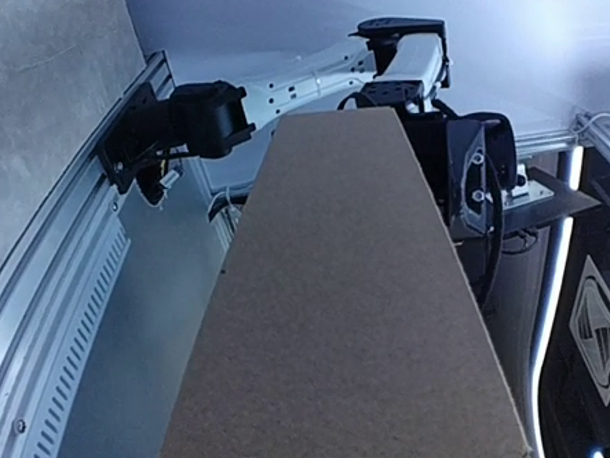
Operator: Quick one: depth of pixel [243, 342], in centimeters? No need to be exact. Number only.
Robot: 8
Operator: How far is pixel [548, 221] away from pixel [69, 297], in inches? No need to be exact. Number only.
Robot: 28
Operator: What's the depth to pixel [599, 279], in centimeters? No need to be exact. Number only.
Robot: 343
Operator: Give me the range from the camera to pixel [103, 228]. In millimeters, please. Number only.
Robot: 491
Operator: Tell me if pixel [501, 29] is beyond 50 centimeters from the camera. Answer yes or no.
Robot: Yes
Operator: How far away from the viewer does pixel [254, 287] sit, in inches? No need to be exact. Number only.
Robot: 4
